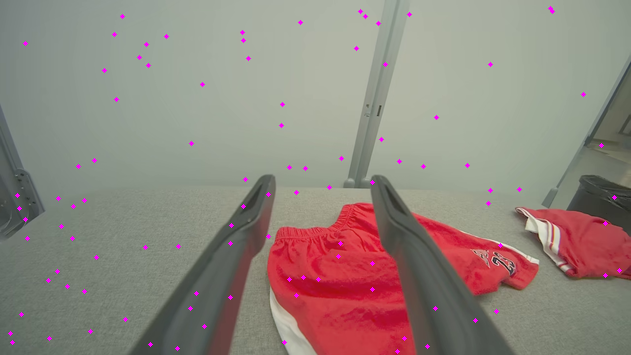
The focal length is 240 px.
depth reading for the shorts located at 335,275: 26 cm
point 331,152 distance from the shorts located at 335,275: 56 cm
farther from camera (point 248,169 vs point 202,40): Point 248,169
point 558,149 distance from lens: 97 cm
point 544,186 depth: 105 cm
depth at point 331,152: 80 cm
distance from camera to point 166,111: 65 cm
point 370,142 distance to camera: 81 cm
